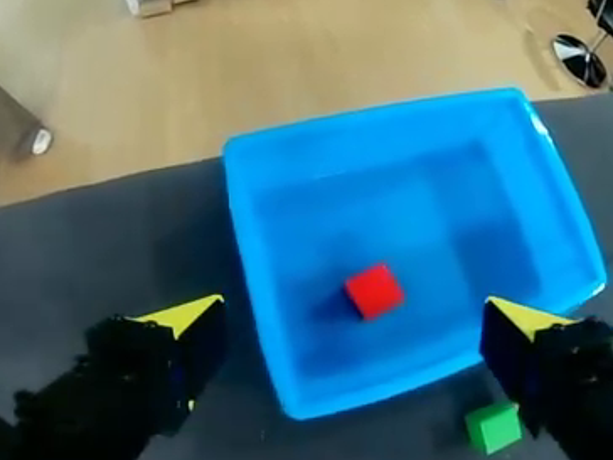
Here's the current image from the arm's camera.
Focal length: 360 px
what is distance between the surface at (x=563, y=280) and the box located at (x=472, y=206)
approx. 99 mm
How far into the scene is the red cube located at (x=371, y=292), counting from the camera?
approx. 221 mm
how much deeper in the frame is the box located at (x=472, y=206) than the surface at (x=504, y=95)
approx. 51 mm
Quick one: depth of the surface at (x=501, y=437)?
approx. 193 mm
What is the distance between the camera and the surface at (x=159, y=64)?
approx. 1203 mm
